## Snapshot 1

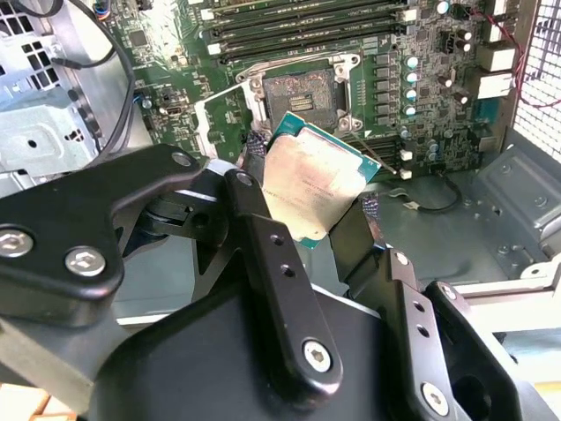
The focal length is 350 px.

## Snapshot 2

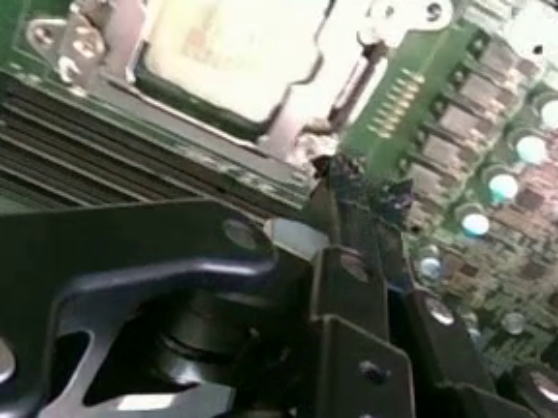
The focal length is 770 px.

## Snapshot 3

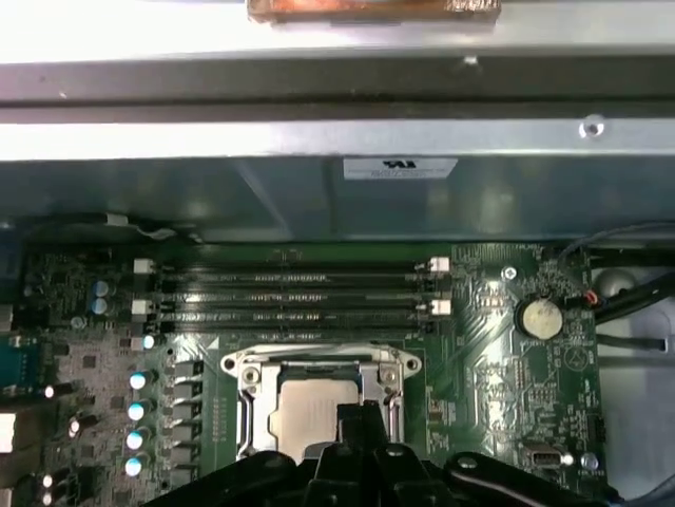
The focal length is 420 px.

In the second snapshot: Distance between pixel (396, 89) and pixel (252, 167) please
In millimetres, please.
49 mm
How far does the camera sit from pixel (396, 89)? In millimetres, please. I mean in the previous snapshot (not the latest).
226 mm
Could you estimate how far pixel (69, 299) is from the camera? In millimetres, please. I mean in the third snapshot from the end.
56 mm
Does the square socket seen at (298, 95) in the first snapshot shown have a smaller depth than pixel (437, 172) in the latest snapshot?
No
